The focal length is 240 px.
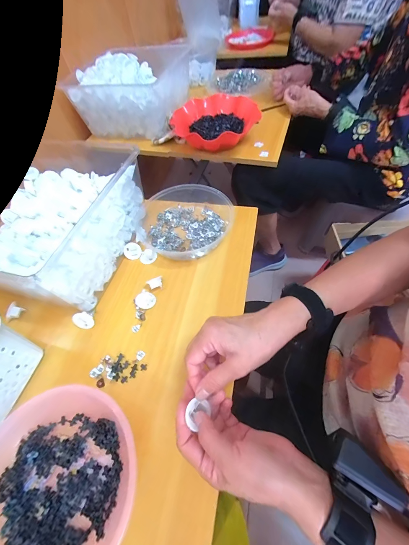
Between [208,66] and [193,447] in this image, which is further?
[208,66]

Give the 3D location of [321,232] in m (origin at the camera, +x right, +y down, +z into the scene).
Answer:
(0.460, -0.159, 0.940)

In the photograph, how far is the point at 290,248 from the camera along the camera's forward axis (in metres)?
1.047

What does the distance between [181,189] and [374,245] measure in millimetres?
364

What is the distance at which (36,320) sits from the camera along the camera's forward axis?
410 mm

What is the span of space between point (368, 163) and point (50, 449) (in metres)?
0.864

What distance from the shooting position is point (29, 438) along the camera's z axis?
0.305m

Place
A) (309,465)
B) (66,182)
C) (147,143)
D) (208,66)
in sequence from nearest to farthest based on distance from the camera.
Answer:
1. (309,465)
2. (66,182)
3. (147,143)
4. (208,66)

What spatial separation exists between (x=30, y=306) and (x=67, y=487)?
11.15 inches

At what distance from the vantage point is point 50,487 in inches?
11.01

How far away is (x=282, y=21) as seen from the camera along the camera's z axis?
0.999 m

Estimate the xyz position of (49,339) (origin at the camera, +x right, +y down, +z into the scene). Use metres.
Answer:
(-0.253, 0.110, 0.389)

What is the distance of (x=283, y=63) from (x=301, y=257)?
0.849m

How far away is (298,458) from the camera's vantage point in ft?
0.781

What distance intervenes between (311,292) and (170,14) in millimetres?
1621

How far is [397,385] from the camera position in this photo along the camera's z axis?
22.8cm

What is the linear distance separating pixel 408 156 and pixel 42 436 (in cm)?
88.2

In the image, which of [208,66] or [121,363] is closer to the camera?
[121,363]

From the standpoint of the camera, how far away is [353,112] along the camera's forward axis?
0.610 metres

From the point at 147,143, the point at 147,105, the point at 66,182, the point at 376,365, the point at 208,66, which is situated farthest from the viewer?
the point at 208,66

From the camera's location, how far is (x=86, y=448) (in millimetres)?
298

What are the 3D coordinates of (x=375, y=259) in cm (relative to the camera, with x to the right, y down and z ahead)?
(20.1, -1.6, 28.0)
